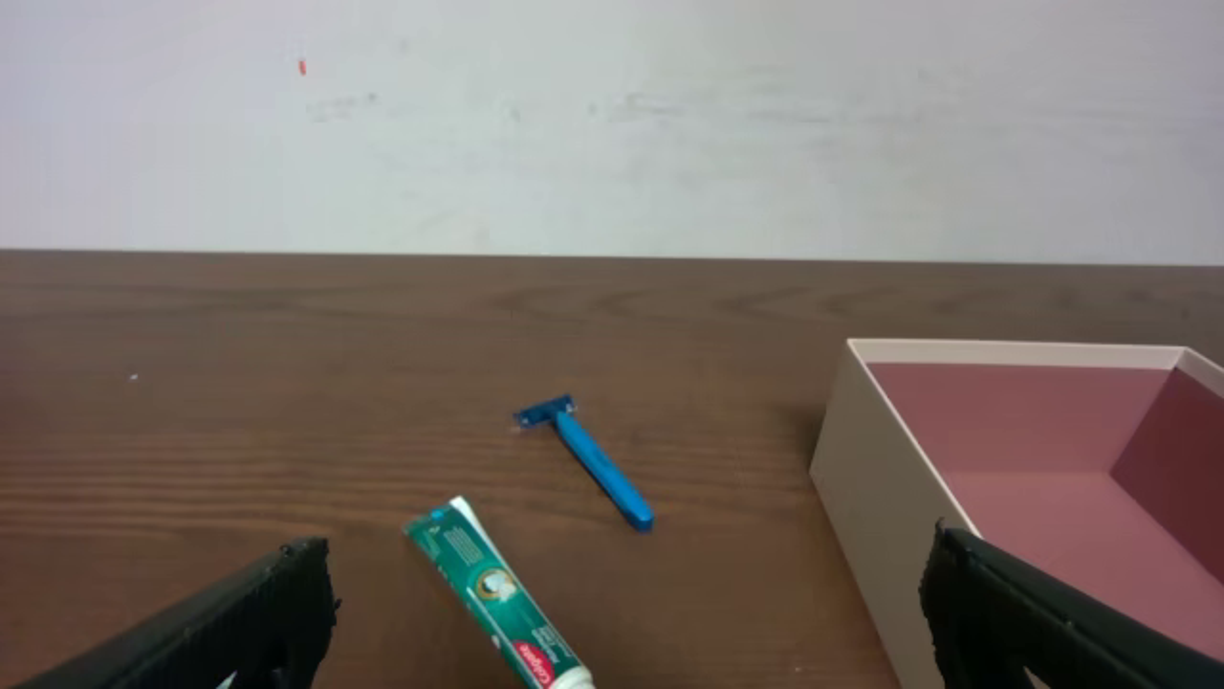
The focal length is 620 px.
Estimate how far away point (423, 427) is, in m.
0.385
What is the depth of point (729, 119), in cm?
56.0
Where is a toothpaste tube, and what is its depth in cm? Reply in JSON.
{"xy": [448, 534], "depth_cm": 29.9}
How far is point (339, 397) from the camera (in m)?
0.408
